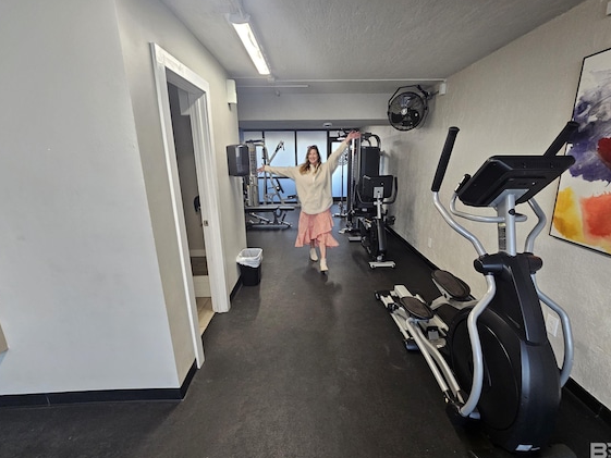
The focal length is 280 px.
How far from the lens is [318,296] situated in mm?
3123

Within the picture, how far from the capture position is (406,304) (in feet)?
7.46

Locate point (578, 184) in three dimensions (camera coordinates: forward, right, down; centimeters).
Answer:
(161, 164, -27)

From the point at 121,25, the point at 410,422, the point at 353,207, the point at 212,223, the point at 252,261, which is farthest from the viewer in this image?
the point at 353,207

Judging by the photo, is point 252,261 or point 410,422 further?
point 252,261

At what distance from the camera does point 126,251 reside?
157 cm

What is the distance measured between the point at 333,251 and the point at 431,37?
3.10m

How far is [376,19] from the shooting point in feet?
6.22

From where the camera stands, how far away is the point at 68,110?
138 centimetres

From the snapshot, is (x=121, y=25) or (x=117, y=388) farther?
(x=117, y=388)

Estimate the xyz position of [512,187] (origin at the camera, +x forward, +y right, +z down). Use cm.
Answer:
(126, 96, -19)

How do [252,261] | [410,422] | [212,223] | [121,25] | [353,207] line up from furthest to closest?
[353,207], [252,261], [212,223], [410,422], [121,25]

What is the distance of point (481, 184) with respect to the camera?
4.33 ft

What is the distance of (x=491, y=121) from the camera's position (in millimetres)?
2521

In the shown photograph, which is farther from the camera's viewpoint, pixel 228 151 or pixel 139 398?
pixel 228 151

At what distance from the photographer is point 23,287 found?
1621mm

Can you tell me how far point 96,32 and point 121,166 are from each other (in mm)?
597

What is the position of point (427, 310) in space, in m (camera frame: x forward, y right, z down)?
(2.21, 0.99, 0.66)

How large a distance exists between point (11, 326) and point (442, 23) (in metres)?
3.37

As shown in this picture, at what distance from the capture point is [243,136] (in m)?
8.72

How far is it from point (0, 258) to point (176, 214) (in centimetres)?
91

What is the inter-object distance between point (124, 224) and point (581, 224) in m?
2.62

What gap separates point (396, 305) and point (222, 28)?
271cm
